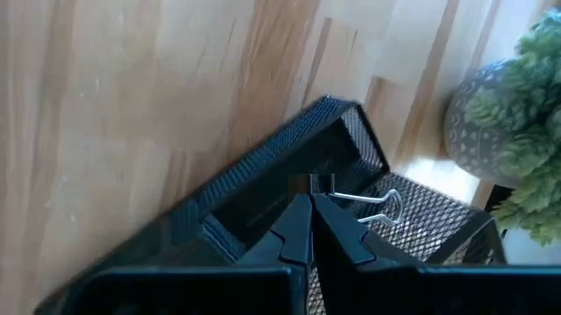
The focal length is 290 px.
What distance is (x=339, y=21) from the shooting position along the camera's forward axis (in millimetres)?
177

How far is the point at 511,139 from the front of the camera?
155 millimetres

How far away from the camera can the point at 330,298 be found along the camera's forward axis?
7.8cm

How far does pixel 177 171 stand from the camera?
0.542 ft

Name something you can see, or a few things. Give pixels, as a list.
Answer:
- small binder clip (323, 183)

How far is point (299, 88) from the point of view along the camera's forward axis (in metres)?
0.180

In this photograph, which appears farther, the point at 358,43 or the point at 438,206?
the point at 358,43

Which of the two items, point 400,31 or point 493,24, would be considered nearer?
point 400,31

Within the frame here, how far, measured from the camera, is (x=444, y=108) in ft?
0.763

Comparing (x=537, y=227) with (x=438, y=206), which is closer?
(x=438, y=206)

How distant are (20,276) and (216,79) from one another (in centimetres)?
14.7

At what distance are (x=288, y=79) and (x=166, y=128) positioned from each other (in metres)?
0.077

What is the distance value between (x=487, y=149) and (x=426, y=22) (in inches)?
3.87

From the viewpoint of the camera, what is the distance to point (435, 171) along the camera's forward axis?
25.0 cm

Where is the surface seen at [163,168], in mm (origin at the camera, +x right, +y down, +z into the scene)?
(-70, 6, 162)

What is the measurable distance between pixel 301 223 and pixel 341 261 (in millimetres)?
15

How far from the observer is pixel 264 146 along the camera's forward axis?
170 millimetres

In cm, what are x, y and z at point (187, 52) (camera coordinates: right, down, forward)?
(-5.2, -5.5, 14.9)
